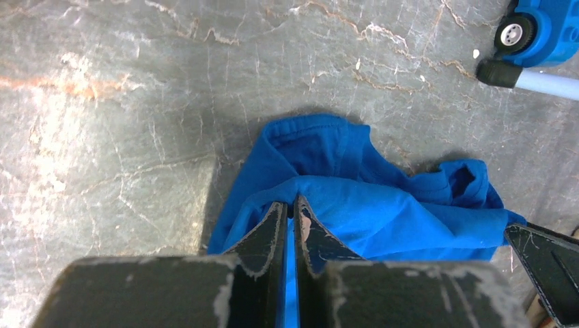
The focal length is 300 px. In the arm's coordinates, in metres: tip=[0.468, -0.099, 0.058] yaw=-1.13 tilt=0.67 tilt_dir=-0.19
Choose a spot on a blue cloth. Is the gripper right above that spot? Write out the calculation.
Blue cloth: pixel (429, 216)
Going straight down, the gripper lands at: (275, 186)
Error right in the picture ~ 0.100 m
Error up in the picture ~ -0.033 m
Picture right, in the arm's axes = (cos(yaw), sin(yaw)) = (cos(-1.13), sin(-1.13)) = (0.427, -0.904)
Picture up, in the arm's axes = (-sin(yaw), cos(yaw)) = (0.904, 0.427)
Move = error right * picture right + error up * picture up = 0.100 * (0.427, -0.904) + (-0.033) * (0.904, 0.427) = (0.013, -0.104) m
New position = tip + move = (0.468, -0.099) + (0.013, -0.104) = (0.481, -0.203) m
Distance to move = sqrt(0.013**2 + (-0.104)**2) = 0.105 m
Lined up (within 0.02 m)? 0.105 >= 0.02, so no
